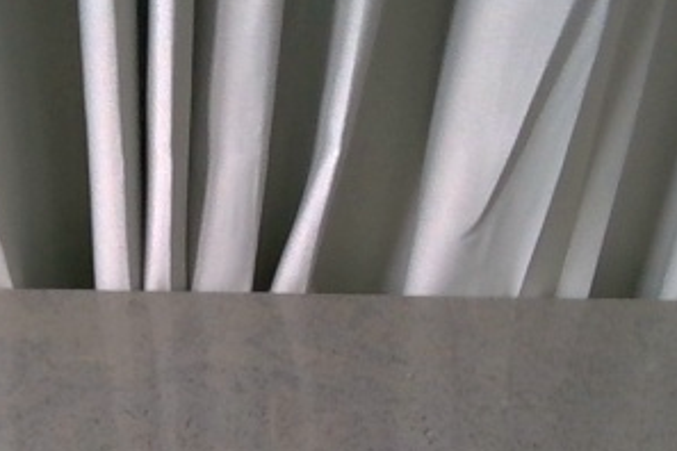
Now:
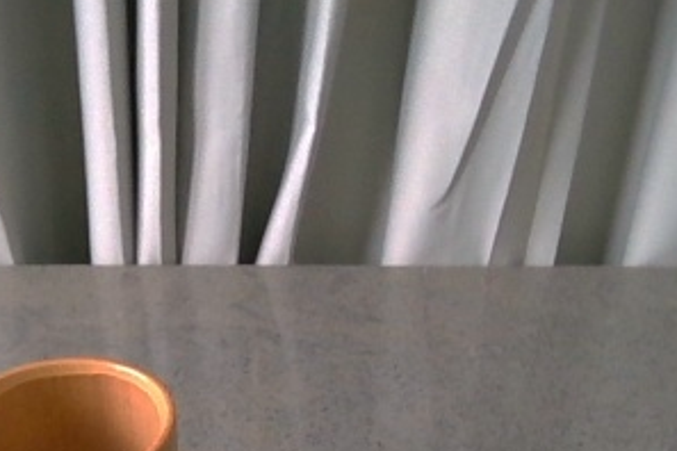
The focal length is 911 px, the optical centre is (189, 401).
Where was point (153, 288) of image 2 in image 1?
[162, 319]
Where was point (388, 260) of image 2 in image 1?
[413, 289]
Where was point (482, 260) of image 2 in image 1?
[512, 291]
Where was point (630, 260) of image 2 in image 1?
[670, 291]
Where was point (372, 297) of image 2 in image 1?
[396, 333]
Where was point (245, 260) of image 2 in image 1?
[260, 287]
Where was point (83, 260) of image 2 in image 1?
[87, 284]
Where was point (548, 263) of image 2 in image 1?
[582, 294]
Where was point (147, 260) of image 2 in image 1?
[155, 285]
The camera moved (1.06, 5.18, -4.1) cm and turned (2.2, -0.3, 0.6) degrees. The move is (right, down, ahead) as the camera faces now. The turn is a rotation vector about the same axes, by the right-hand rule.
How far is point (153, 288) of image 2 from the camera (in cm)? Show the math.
Same point in image 1: (162, 319)
Lens distortion: small
Without the rotation = (162, 319) rotated by (-2.2, 0.3, -0.6) degrees = (166, 354)
Disparity in y = 354 − 288 = 66 px
Pixels from centre = 354 − 401 = -47 px
Depth = (focal length × move down − pixels from centre × move ahead) / disparity = (911 × 5.18 − (-47) × (-4.1)) / 66 = (4718.98 − 192.7) / 66 = 4526.28 / 66 = 68.6 cm
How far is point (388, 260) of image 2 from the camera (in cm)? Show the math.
Same point in image 1: (413, 289)
Lens distortion: small
Without the rotation = (413, 289) rotated by (-2.2, 0.3, -0.6) degrees = (416, 322)
Disparity in y = 322 − 260 = 62 px
Pixels from centre = 322 − 401 = -79 px
Depth = (focal length × move down − pixels from centre × move ahead) / disparity = (911 × 5.18 − (-79) × (-4.1)) / 62 = (4718.98 − 323.9) / 62 = 4395.08 / 62 = 70.9 cm
